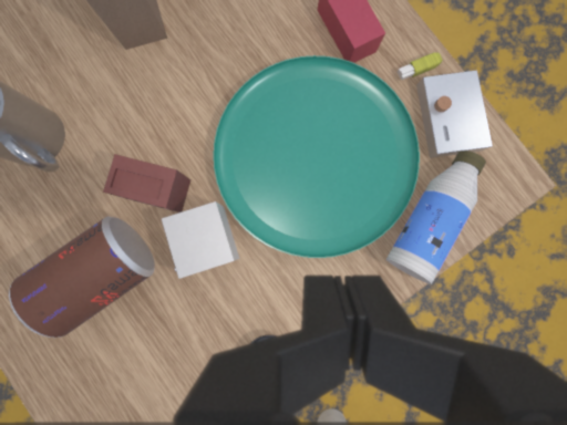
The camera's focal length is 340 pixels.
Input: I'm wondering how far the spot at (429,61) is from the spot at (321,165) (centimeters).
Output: 17.3
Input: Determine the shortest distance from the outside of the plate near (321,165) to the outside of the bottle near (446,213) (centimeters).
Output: 0.8
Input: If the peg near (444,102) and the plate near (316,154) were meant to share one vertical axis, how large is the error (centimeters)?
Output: 15.1
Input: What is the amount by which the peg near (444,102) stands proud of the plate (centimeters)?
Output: 0.8
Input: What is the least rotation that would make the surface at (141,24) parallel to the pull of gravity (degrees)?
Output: 0
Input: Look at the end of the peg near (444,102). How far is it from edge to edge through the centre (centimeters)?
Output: 1.6
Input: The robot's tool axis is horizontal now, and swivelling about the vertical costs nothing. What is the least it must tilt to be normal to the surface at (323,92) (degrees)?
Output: 90
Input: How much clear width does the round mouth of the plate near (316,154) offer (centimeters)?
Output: 22.7
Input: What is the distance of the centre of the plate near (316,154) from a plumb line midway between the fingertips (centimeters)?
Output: 11.7
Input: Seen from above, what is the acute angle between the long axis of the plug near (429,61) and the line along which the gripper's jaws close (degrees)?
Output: 23
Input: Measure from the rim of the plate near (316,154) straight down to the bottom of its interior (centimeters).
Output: 1.3
